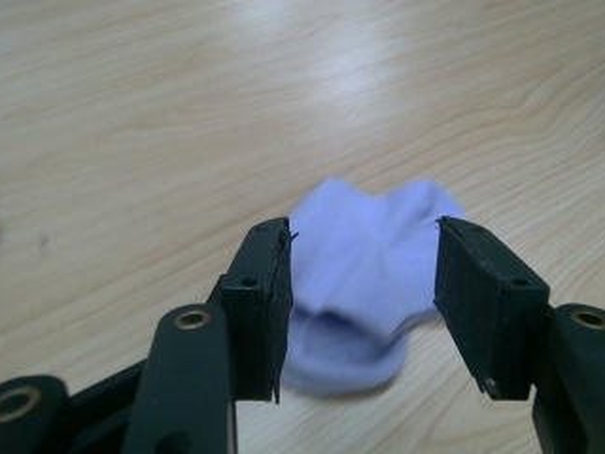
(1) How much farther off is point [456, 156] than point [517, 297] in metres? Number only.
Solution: 0.17
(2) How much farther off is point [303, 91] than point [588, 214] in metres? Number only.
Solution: 0.07
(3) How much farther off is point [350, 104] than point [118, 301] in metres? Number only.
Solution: 0.07
